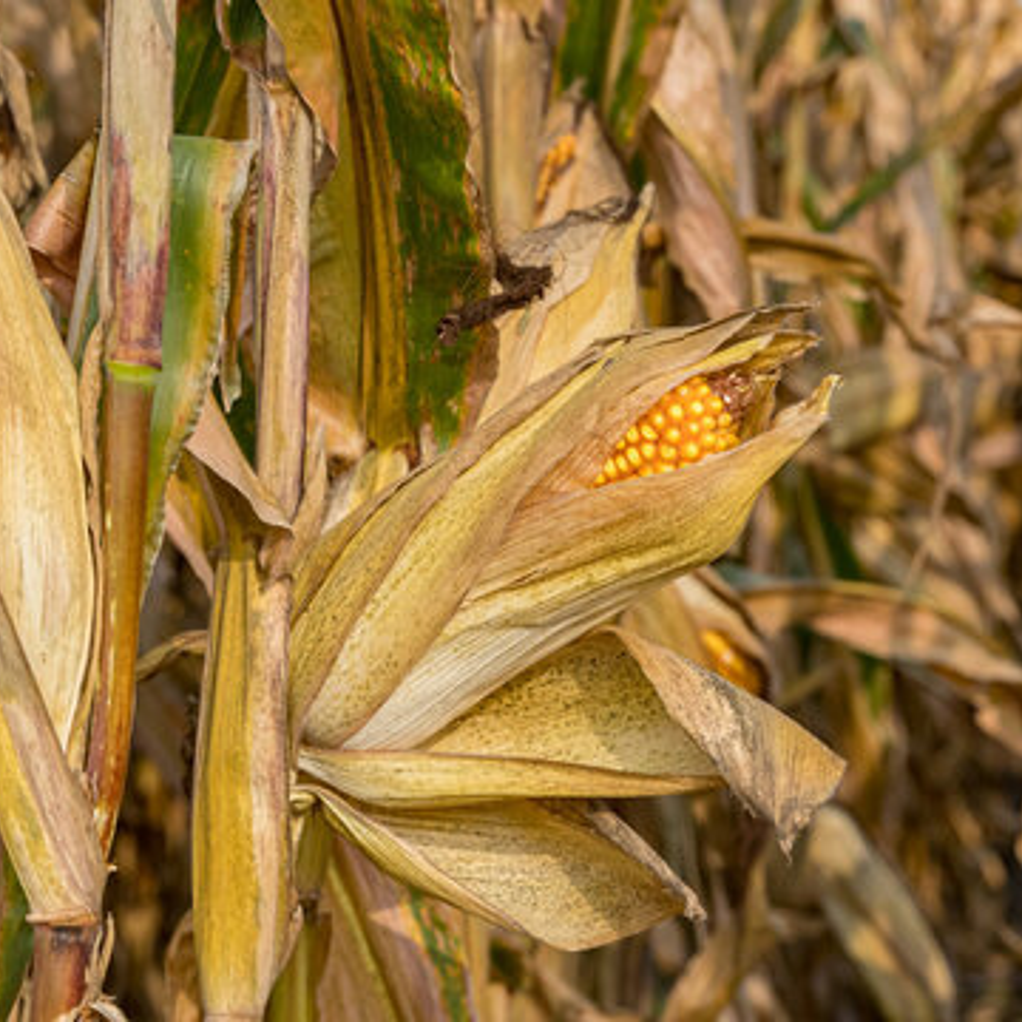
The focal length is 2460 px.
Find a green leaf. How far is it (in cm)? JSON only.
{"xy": [191, 302], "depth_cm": 85.8}
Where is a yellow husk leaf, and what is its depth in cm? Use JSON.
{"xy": [475, 520], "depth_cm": 86.0}
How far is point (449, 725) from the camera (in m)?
0.906
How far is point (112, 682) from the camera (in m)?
0.838
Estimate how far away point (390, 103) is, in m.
0.933
